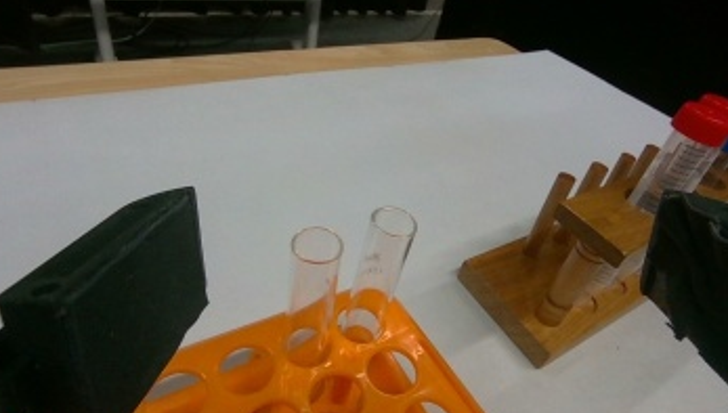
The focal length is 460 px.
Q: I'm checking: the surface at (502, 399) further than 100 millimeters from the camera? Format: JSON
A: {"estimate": true}
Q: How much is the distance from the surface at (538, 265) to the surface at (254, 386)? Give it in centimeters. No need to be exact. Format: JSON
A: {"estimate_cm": 18}
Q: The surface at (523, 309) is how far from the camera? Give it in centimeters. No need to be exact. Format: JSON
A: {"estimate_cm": 24}
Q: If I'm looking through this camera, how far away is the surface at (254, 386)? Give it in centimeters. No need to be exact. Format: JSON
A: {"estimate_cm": 16}
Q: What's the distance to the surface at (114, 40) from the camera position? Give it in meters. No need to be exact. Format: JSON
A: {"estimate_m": 1.75}
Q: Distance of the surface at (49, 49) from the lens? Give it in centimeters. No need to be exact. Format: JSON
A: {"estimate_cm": 167}
